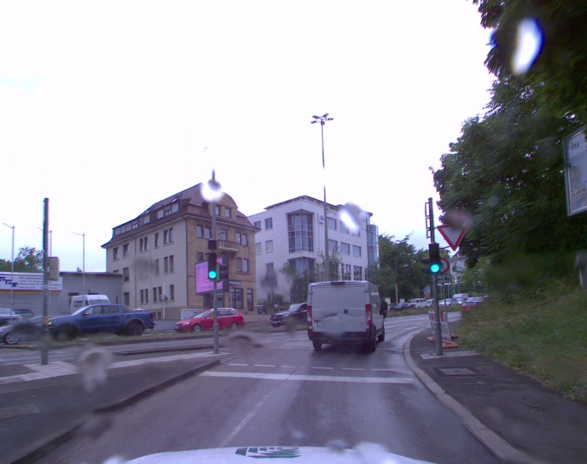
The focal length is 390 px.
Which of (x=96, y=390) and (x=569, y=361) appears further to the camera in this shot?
(x=569, y=361)

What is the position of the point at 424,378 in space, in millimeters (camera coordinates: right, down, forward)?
(2434, 2724, 7243)

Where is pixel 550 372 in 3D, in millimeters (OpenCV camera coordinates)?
(4339, 2370, 6731)

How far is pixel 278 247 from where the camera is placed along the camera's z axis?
58.2 meters

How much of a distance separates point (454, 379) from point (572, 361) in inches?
70.7

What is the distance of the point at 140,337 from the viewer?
1629cm

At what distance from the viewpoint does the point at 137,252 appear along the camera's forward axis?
48.1 meters

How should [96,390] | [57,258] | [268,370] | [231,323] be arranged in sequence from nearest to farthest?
1. [96,390]
2. [268,370]
3. [57,258]
4. [231,323]

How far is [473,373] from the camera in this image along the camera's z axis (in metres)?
7.52

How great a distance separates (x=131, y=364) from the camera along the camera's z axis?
866 centimetres

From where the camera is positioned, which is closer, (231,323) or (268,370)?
(268,370)

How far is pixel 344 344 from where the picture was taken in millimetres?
11500

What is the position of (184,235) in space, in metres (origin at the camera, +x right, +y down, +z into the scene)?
(-12.08, 0.37, 41.87)

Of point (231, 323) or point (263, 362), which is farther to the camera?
point (231, 323)

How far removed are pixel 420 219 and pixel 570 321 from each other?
13.5 ft

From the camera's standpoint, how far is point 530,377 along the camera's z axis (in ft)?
22.6

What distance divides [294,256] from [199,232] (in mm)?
14939

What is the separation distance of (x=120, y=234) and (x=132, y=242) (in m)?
3.99

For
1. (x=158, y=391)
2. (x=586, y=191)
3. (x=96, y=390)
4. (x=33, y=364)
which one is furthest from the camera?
(x=586, y=191)

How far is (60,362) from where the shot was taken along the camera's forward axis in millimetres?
9177

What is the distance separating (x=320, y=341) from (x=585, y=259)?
1018 cm

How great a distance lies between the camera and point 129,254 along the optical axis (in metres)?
49.5

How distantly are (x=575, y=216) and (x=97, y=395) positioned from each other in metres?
16.5
